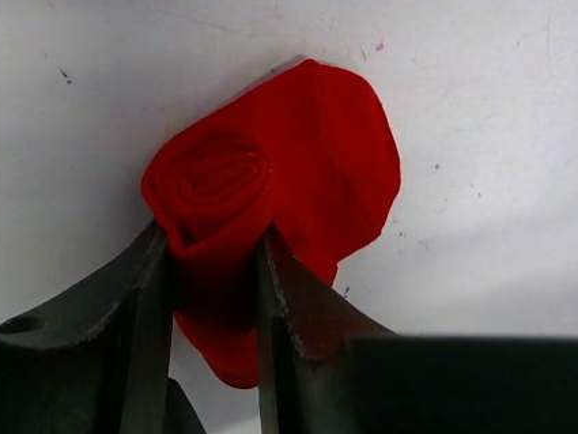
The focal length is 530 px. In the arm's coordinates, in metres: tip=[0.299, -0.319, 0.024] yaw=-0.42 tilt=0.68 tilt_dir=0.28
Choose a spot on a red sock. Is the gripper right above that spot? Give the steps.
Red sock: at (261, 155)
Going straight down, the gripper lands at: (217, 228)
Offset right in the picture: about 0.014 m
Offset up in the picture: about 0.020 m
Picture right, in the arm's axes = (cos(yaw), sin(yaw)) = (cos(-0.42), sin(-0.42)) = (0.913, -0.408)
Picture up, in the arm's axes = (-sin(yaw), cos(yaw)) = (0.408, 0.913)
Move = offset right * picture right + offset up * picture up = 0.014 * (0.913, -0.408) + 0.020 * (0.408, 0.913) = (0.021, 0.013) m
Goal = tip + move = (0.299, -0.319) + (0.021, 0.013) = (0.320, -0.306) m
Length of the move = sqrt(0.021^2 + 0.013^2) = 0.025 m
Lined up (within 0.02 m)? 0.025 >= 0.02, so no
